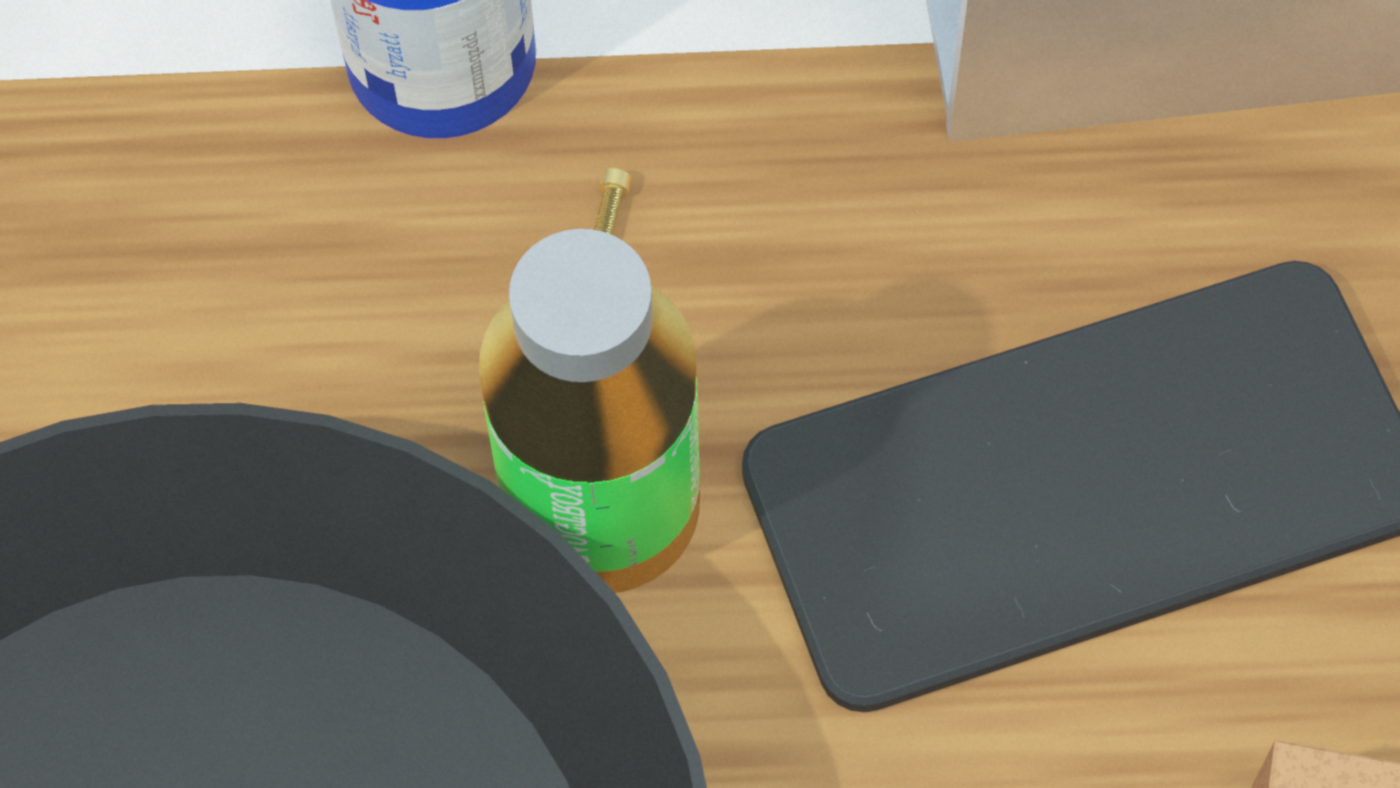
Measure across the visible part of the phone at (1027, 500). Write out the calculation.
True span ~ 15.8 cm
Edges: (782, 582), (1384, 381)
Apparent span = sqrt((1384 - 782)**2 + (582 - 381)**2) = 635 px
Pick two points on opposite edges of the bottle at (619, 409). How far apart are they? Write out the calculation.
True span ~ 4.7 cm
Edges: (486, 416), (697, 405)
Apparent span = sqrt((697 - 486)**2 + (416 - 405)**2) = 211 px
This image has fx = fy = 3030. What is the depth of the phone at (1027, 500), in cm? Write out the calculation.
Depth = focal length * true span / apparent span = 3030 * 15.8 / 635 = 75.4 cm
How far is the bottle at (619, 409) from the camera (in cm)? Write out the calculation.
Depth = focal length * true span / apparent span = 3030 * 4.7 / 211 = 67.5 cm
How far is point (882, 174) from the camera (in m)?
0.781
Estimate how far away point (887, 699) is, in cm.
71.3
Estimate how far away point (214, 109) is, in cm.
79.2
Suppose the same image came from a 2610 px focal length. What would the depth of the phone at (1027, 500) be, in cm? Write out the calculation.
Depth = focal length * true span / apparent span = 2610 * 15.8 / 635 = 64.9 cm
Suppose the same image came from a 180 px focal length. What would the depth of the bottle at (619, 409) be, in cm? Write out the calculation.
Depth = focal length * true span / apparent span = 180 * 4.7 / 211 = 4.0 cm
